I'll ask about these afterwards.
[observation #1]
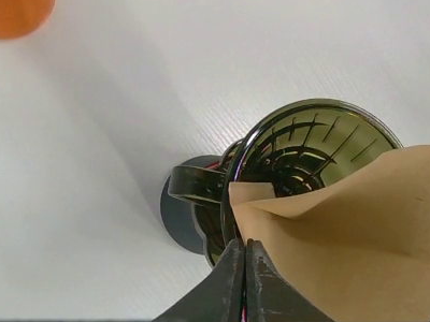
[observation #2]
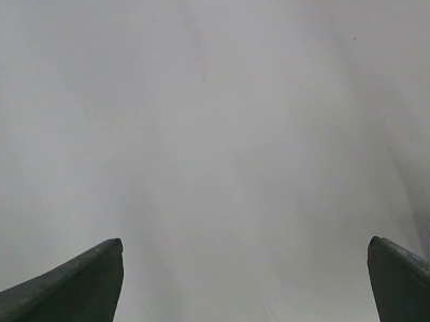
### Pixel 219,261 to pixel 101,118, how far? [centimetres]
17.2

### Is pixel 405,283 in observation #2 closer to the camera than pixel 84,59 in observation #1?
Yes.

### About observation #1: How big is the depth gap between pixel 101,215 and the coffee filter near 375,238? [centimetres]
17.6

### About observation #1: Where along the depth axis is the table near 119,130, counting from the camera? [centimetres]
37.3

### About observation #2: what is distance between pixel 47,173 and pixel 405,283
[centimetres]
35.1

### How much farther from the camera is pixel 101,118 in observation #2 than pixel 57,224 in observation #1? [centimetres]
5.3

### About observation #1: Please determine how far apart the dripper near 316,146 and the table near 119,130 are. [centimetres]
20.4

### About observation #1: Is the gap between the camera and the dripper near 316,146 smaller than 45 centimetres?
Yes.

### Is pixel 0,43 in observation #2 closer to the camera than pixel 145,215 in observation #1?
No.

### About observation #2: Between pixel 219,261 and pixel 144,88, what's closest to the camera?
pixel 219,261

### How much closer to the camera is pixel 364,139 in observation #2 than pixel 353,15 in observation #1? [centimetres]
8.4

